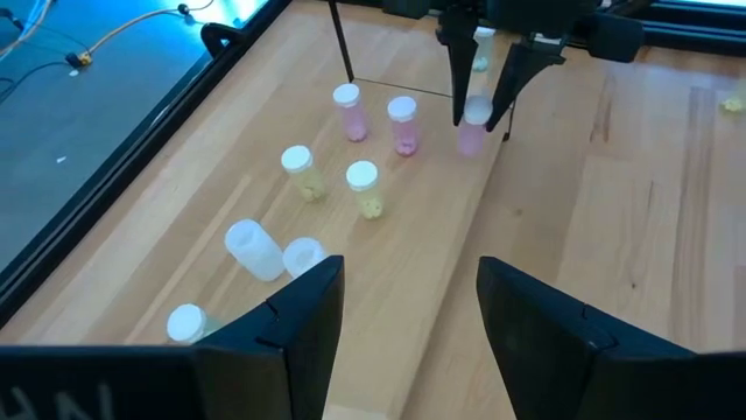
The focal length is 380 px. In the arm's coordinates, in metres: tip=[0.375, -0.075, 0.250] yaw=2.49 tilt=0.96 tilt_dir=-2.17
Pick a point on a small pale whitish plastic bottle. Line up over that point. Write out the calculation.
Small pale whitish plastic bottle: at (296, 159)
Spot straight below the gripper: (414, 405)
Error right in the picture ≈ -0.094 m
Error up in the picture ≈ 0.185 m
Picture right, in the arm's axes = (cos(yaw), sin(yaw)) = (cos(2.49), sin(2.49)) = (-0.795, 0.606)
Picture up, in the arm's axes = (-sin(yaw), cos(yaw)) = (-0.606, -0.795)
Move = error right × picture right + error up × picture up = -0.094 × (-0.795, 0.606) + 0.185 × (-0.606, -0.795) = (-0.037, -0.204) m
New position = tip + move = (0.375, -0.075) + (-0.037, -0.204) = (0.338, -0.279) m
Distance to move = √((-0.037)² + (-0.204)²) = 0.207 m
Already lined up (within 0.02 m)? 0.207 ≥ 0.02, so no
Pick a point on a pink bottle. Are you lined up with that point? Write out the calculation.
Pink bottle: at (345, 95)
Spot straight below the gripper: (414, 405)
Error right in the picture ≈ -0.052 m
Error up in the picture ≈ 0.261 m
Picture right, in the arm's axes = (cos(yaw), sin(yaw)) = (cos(2.49), sin(2.49)) = (-0.795, 0.606)
Picture up, in the arm's axes = (-sin(yaw), cos(yaw)) = (-0.606, -0.795)
Move = error right × picture right + error up × picture up = -0.052 × (-0.795, 0.606) + 0.261 × (-0.606, -0.795) = (-0.117, -0.239) m
New position = tip + move = (0.375, -0.075) + (-0.117, -0.239) = (0.258, -0.314) m
Distance to move = √((-0.117)² + (-0.239)²) = 0.266 m
Lined up (within 0.02 m)? 0.266 ≥ 0.02, so no
